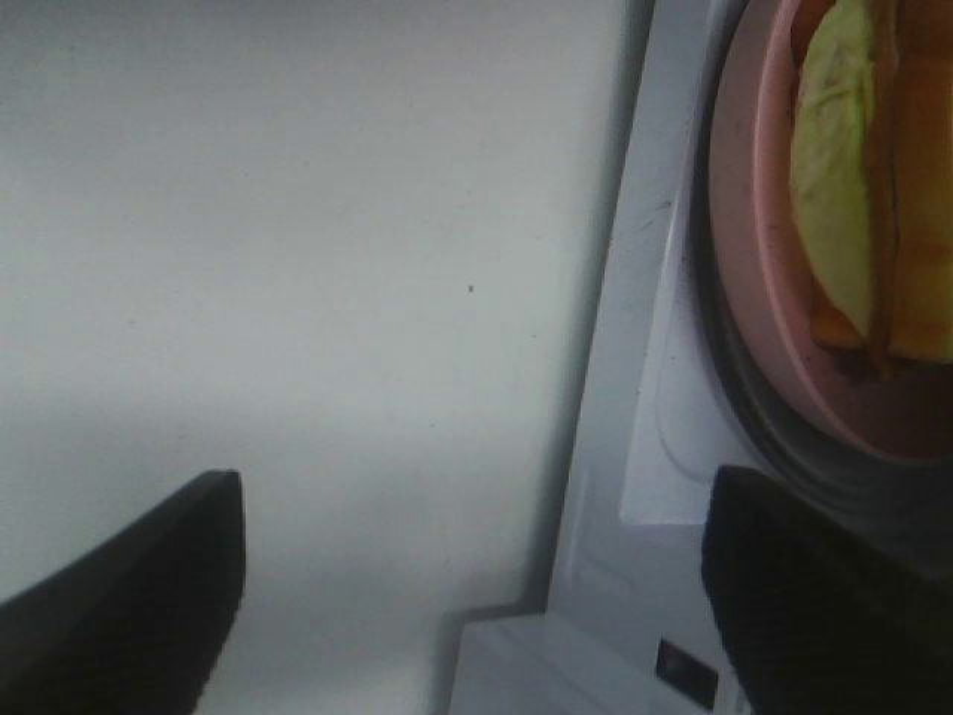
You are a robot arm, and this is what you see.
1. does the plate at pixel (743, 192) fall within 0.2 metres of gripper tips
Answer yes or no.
Yes.
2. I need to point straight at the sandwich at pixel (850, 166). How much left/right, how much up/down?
0.130 metres right, 0.033 metres up.
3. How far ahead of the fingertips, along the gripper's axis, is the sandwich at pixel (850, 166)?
Around 0.153 metres.
